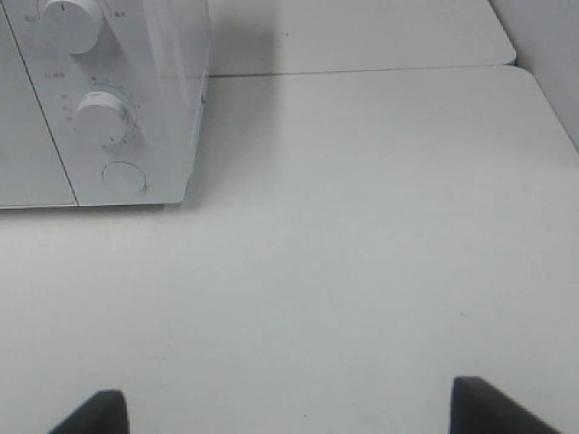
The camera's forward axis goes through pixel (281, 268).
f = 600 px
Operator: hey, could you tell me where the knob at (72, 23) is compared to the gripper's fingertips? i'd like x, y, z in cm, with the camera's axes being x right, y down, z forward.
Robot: -13.2, -18.5, 26.3
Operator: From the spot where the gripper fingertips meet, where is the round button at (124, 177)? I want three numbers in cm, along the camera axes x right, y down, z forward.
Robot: -12.8, -10.4, 37.3
